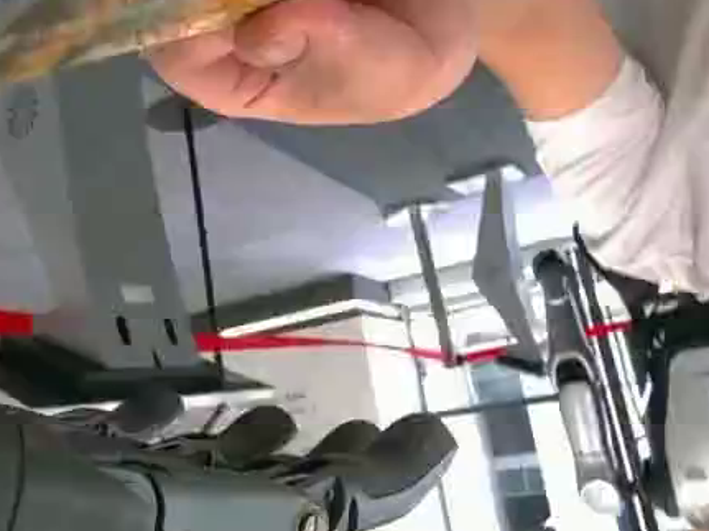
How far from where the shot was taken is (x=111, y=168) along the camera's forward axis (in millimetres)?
1152

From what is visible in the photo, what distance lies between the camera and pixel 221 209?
10.921 feet

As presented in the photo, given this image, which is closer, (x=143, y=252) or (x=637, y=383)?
(x=143, y=252)

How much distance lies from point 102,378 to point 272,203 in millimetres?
2504

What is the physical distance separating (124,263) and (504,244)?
8.347ft

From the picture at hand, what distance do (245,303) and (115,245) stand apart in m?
4.194

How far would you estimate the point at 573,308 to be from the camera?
5.893 ft

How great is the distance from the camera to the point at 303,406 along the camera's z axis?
5.044 m

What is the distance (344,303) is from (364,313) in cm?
17.6

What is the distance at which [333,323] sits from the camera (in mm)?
5156

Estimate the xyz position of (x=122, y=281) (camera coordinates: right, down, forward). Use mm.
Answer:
(-364, 26, 1075)

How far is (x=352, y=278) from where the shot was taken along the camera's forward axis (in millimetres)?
5203

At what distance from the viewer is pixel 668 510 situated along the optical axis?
64.29 inches

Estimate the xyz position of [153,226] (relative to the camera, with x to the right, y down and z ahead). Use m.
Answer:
(-0.344, -0.068, 1.184)

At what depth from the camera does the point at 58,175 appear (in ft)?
3.545

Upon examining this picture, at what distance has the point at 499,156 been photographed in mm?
3481

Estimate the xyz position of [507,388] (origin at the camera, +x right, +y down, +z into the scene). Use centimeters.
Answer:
(102.3, 85.2, 514.7)

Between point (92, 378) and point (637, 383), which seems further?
point (637, 383)

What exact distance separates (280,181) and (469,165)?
926mm

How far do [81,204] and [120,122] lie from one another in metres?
0.212
